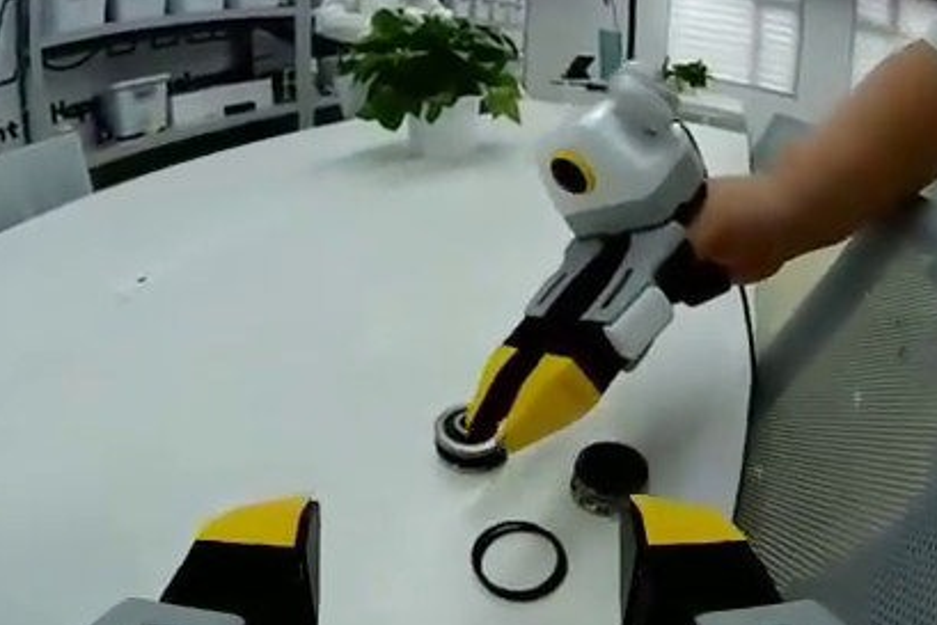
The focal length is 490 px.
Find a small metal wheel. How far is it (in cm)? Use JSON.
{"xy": [473, 456], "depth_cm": 25.8}
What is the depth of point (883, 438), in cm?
18.8
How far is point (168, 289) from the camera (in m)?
0.435
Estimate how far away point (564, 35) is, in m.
4.956
